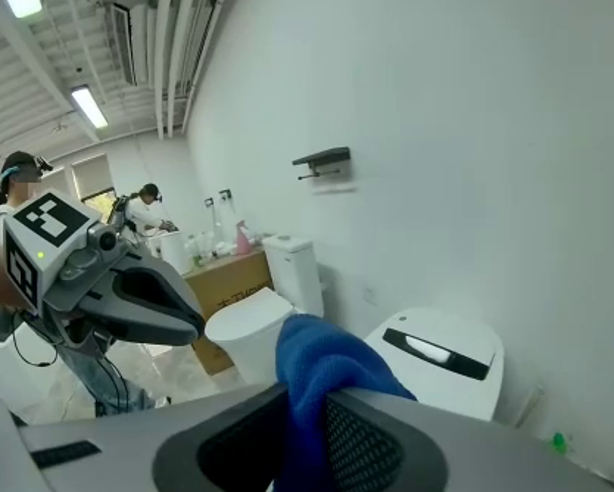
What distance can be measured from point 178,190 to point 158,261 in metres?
4.770

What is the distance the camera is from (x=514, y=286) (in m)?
0.476

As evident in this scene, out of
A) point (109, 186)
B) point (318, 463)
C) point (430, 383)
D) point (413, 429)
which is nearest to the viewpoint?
point (413, 429)

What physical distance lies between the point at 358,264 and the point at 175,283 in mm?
915

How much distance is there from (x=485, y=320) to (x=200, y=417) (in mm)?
796

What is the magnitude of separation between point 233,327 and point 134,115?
4.508m

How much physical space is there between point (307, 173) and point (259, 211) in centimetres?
82.5

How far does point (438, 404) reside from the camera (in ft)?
1.267

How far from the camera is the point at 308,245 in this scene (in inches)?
40.71

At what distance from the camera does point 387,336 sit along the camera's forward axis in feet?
2.022

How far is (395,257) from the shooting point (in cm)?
83.3

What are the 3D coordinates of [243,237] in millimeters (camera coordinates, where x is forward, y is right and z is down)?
(1404, -405, -56)

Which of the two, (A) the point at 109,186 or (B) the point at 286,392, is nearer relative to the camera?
(B) the point at 286,392

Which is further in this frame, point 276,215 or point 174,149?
point 174,149

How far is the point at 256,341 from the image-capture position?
957 millimetres

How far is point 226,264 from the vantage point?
122.9 centimetres

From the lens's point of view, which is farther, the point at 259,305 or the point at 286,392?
the point at 259,305

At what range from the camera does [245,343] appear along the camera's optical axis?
93.8 centimetres

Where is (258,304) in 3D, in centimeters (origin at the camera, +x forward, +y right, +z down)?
(117.2, -26.7, 31.5)

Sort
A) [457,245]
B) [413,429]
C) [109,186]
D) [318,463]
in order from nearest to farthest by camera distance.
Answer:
[413,429]
[318,463]
[457,245]
[109,186]

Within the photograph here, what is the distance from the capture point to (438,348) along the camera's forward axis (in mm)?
502

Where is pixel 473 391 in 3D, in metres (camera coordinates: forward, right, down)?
(0.377, 0.391, 0.325)

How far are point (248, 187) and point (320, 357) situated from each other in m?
2.005
